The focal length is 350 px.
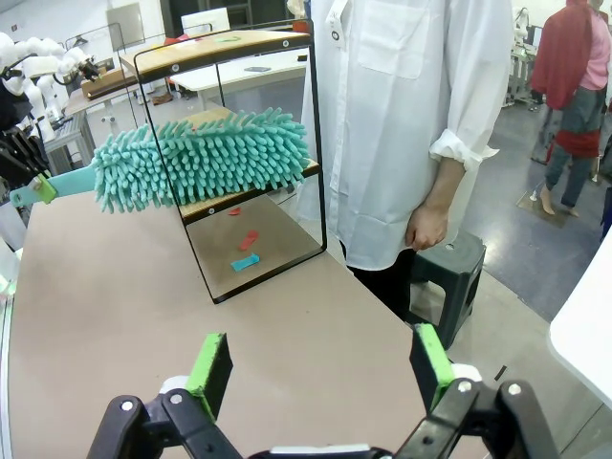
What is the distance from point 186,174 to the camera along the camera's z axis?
40.3cm

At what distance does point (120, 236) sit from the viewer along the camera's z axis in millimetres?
656

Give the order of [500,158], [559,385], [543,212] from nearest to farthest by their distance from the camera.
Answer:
[559,385] < [543,212] < [500,158]

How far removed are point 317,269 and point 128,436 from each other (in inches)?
18.82

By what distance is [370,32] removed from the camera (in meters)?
0.514

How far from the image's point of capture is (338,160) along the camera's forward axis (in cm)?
69.6

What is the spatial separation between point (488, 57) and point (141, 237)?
710 mm

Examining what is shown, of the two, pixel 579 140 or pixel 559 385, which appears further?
pixel 579 140

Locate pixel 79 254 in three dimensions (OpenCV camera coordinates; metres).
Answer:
(-0.479, 0.037, 0.618)

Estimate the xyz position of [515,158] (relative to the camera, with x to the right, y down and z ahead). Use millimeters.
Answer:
(1791, -677, 2533)

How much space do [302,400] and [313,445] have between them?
5.9cm

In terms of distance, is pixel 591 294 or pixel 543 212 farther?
pixel 543 212

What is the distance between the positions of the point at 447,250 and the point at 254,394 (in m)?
1.025

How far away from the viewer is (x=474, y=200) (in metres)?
2.088

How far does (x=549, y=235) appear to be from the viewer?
1.749m

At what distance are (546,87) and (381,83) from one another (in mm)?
1787

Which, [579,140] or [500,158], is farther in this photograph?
[500,158]

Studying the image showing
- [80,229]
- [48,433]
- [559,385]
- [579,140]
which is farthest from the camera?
[579,140]

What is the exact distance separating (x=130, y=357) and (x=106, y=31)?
609.7cm

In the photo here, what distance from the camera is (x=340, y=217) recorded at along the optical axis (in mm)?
764

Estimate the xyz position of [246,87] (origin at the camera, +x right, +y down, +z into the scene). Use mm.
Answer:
(-334, -821, 1754)

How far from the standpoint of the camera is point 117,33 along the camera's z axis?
4432 mm

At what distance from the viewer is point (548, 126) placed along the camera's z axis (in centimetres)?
234.9
